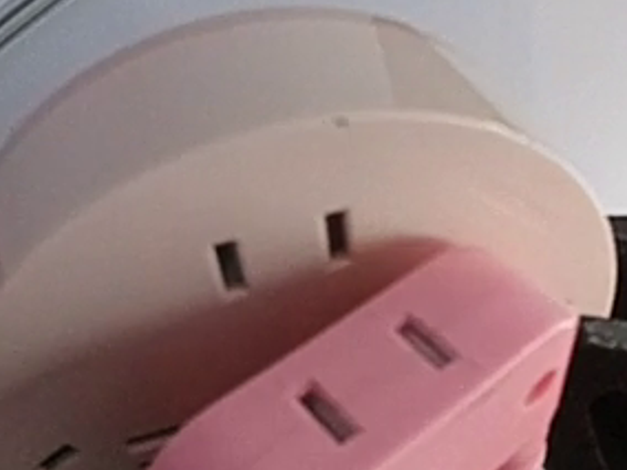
Are the camera and the surface at <204, 332> less than 5 cm apart? -> No.
Not the pixel distance, the real one: how far is the surface at <208, 228> from the surface at <250, 95>? I need it in centimeters. -> 1.5 cm.
Tell me the distance from the camera to the surface at <104, 219>. I need it in centimeters. -> 7.4 cm.
What is the depth value of the surface at <497, 148>? I need it in centimeters. -> 8.2 cm.
